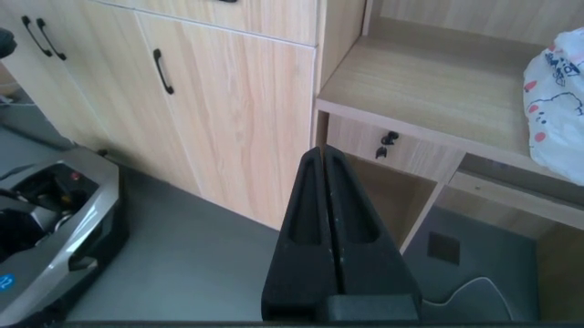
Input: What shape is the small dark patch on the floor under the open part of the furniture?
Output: It is roughly square.
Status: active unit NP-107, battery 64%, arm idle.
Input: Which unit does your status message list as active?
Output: NP-107
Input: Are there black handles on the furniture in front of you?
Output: Yes, there are.
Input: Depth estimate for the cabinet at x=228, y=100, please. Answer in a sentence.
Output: The depth is 27.1 inches.
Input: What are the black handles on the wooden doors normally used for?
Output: Pulling the doors open
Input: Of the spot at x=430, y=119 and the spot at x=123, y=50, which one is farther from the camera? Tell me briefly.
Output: Looks like the spot at x=123, y=50.
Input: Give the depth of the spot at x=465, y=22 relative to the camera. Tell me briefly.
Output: Approximately 29.3 inches.
